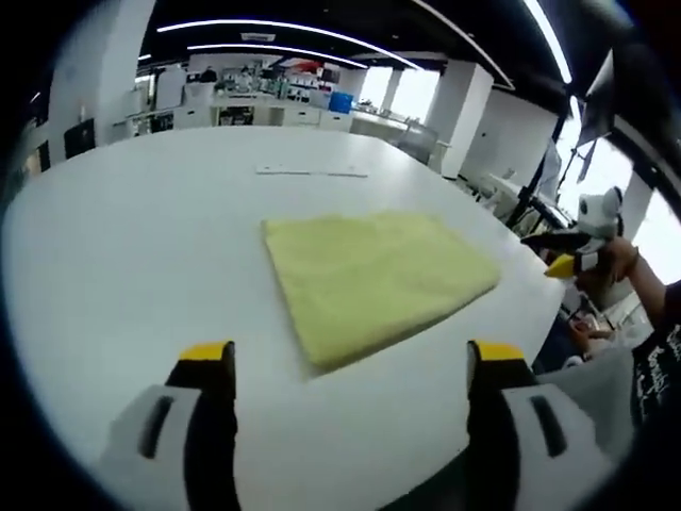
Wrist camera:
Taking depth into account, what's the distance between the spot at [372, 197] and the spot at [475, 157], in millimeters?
The straight-line distance between the spot at [372, 197] and the spot at [475, 157] is 4874 mm.
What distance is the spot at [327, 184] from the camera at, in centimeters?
The camera is separated from the spot at [327, 184] by 48.6 cm.
